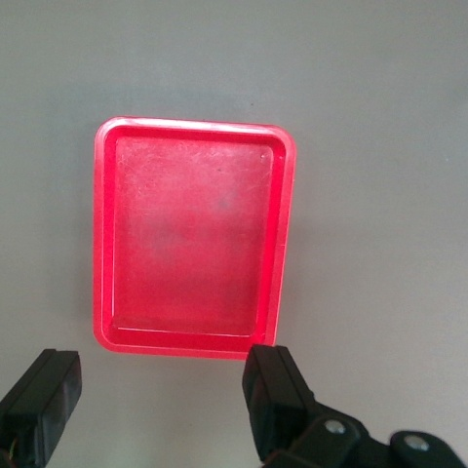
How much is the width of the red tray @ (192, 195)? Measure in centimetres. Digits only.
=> 26.2
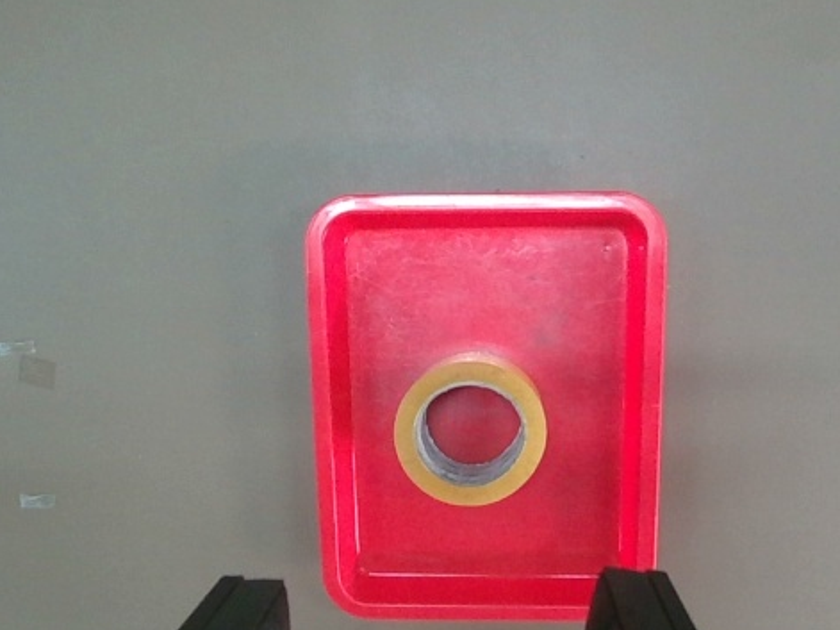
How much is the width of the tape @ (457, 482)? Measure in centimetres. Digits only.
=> 11.4
